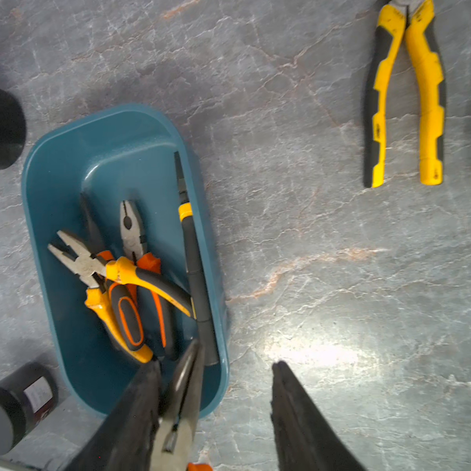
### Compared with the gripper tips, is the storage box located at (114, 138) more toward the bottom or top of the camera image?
The storage box located at (114, 138) is nearer the top of the camera image than the gripper tips.

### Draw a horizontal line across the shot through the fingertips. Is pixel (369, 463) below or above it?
Pixel (369, 463) appears below the fingertips in the shot.

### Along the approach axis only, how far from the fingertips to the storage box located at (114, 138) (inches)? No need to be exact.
About 8 in.

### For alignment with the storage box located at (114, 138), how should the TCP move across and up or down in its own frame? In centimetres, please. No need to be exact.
The gripper should go 10 cm left and 5 cm up.

